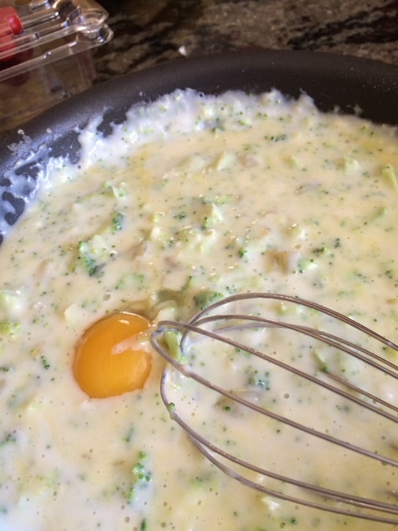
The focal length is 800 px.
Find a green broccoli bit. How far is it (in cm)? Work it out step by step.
Location: (138, 477)
Opposite edges: (131, 503), (145, 453)
Apparent span = √((145 - 131)² + (503 - 453)²) = 52 px
True span ≈ 2.0 cm
Distance = focal length · true span / apparent span = 800 · 2.0 / 52 = 30.8 cm
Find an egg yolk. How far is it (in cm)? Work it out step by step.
Location: (112, 356)
Opposite edges: (92, 397), (132, 313)
Apparent span = √((132 - 92)² + (397 - 313)²) = 93 px
True span ≈ 3.8 cm
Distance = focal length · true span / apparent span = 800 · 3.8 / 93 = 32.7 cm
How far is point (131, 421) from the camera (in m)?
0.32
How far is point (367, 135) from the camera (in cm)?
39.6
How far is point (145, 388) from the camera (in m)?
0.33
